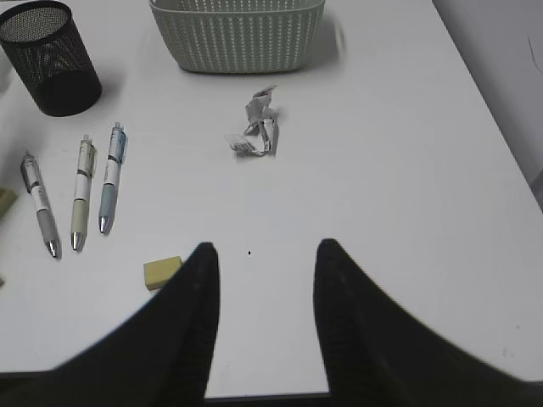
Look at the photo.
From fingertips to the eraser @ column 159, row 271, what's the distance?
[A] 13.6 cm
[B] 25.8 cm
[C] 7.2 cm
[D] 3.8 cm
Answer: B
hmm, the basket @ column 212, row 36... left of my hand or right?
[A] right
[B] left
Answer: B
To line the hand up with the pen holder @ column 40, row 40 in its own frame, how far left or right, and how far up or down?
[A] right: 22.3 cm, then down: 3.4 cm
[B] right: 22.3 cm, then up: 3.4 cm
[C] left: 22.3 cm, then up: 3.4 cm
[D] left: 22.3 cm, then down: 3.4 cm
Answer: C
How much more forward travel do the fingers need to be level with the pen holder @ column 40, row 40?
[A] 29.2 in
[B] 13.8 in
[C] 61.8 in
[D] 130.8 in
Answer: B
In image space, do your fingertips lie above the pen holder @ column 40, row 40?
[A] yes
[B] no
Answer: B
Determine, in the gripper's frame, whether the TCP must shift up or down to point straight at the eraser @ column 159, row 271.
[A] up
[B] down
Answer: B
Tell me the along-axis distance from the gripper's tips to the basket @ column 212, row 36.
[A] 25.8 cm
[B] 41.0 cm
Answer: B
